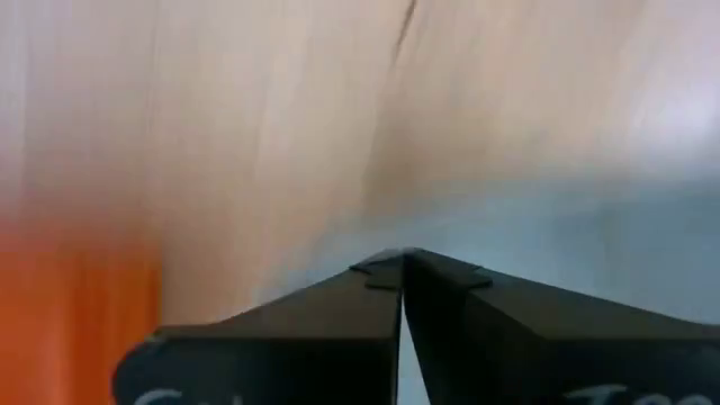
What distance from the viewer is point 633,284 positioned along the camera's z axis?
18.5cm

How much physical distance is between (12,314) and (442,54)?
219 mm

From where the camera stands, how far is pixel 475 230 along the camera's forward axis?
0.572 ft

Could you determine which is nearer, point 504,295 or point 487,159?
point 504,295

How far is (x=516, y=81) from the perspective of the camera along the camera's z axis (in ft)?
0.546

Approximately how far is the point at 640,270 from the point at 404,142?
13.9 cm

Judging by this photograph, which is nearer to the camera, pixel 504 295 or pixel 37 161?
pixel 504 295

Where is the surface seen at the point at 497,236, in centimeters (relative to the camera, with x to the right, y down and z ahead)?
(6.5, 1.5, 17.6)

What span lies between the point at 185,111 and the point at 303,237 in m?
0.074

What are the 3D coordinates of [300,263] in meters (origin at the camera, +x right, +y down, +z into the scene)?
(-0.029, 0.026, 0.168)

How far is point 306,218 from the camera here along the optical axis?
0.541 ft

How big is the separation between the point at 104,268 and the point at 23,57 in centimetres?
9.1

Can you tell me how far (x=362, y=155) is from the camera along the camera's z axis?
0.536ft

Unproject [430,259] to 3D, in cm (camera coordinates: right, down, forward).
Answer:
(1.6, 1.3, 8.7)

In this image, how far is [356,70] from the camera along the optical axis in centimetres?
15.8

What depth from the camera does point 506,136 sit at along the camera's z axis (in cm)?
16.9

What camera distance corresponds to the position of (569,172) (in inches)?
6.88

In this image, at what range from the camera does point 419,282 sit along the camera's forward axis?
0.274ft

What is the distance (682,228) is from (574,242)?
0.190ft
